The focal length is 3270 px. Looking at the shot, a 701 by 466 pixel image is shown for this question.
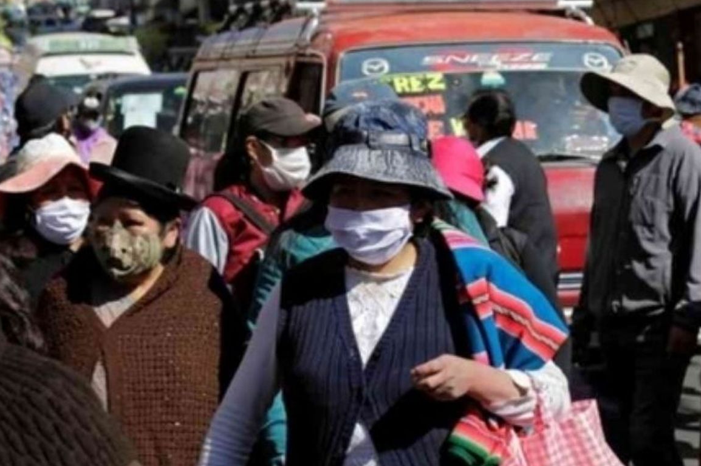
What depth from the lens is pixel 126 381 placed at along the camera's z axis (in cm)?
795

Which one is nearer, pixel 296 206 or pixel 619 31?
pixel 296 206

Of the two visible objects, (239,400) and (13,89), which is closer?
(239,400)

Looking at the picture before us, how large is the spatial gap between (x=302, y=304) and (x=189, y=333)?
123 centimetres

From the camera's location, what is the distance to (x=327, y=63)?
18.0 metres

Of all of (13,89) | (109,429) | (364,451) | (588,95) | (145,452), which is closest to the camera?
(109,429)

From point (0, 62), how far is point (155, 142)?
55633mm

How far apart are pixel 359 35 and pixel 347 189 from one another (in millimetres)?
11564

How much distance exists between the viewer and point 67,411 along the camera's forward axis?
520 cm

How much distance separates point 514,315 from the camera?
22.2ft

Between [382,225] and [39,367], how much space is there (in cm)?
160

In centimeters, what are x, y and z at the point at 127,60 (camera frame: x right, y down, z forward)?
(-381, -294, 5590)

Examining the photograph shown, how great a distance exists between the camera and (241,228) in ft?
33.8

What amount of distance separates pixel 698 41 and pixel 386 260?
38714 mm

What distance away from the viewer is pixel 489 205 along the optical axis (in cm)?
1428

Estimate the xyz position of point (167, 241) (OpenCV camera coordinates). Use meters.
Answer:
(-0.46, 0.02, 8.29)

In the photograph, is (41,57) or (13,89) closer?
(13,89)

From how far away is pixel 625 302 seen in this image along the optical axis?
11.9 metres

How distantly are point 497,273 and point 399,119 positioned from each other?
0.41 meters

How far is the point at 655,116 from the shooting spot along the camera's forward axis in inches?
480

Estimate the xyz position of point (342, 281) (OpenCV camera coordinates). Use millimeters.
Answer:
(-16, 103, 6913)

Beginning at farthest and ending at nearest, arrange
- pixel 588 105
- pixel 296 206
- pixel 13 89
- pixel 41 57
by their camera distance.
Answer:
pixel 41 57 > pixel 13 89 > pixel 588 105 > pixel 296 206

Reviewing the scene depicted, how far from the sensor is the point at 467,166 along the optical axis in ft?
30.7
